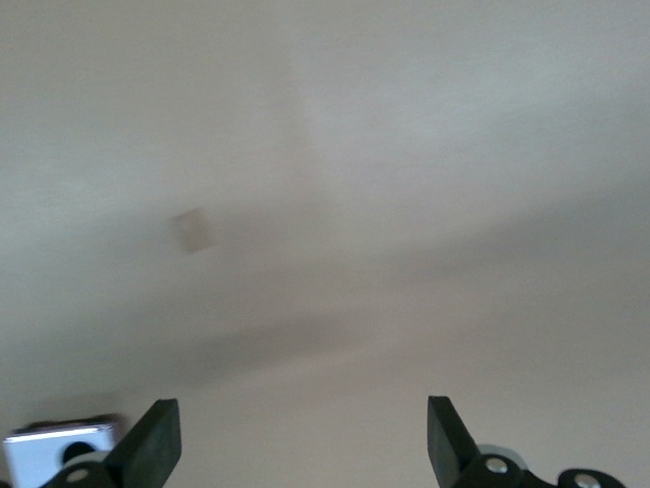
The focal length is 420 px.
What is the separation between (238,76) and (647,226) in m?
0.327

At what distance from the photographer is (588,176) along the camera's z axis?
0.310 metres

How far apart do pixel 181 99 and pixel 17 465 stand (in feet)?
0.987

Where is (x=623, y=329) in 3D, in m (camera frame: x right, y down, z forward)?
(0.244, 0.070, 0.334)

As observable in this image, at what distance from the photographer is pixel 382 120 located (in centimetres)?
29.6

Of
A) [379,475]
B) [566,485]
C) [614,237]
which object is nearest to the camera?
[566,485]

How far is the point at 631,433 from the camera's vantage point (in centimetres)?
35.3

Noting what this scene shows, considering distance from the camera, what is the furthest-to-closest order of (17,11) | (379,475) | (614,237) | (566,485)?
(379,475) → (614,237) → (17,11) → (566,485)

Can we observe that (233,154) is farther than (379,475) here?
No

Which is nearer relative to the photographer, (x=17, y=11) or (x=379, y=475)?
(x=17, y=11)

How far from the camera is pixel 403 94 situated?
293 mm

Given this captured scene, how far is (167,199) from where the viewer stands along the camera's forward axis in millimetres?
300

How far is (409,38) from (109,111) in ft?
0.692

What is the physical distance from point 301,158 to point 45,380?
0.259 metres

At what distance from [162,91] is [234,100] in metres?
0.048

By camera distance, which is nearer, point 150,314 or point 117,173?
point 117,173

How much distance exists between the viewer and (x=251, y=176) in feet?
0.983

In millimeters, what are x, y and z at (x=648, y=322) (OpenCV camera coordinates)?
(264, 64, 334)

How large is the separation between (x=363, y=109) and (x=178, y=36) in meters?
0.133

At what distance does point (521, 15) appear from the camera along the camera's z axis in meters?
0.287

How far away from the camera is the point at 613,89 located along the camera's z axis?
299 millimetres

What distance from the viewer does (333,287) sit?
31.8cm

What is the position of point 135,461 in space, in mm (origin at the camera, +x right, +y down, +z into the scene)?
(-53, 61, 118)
